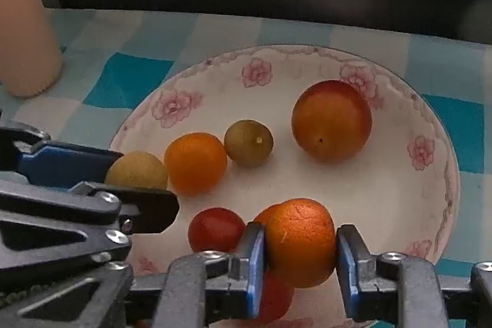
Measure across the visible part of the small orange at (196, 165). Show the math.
True size ~ 3.1 cm
Edges: (187, 134), (205, 192)
Apparent size = sqrt((205 - 187)**2 + (192 - 134)**2) = 61 px
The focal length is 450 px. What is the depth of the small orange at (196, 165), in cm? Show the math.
Depth = focal length * true size / apparent size = 450 * 3.1 / 61 = 22.9 cm
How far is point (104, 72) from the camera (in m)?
0.320
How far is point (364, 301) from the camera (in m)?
0.096
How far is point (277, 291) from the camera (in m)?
0.170
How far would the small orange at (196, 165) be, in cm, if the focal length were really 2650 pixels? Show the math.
Depth = focal length * true size / apparent size = 2650 * 3.1 / 61 = 134.7 cm
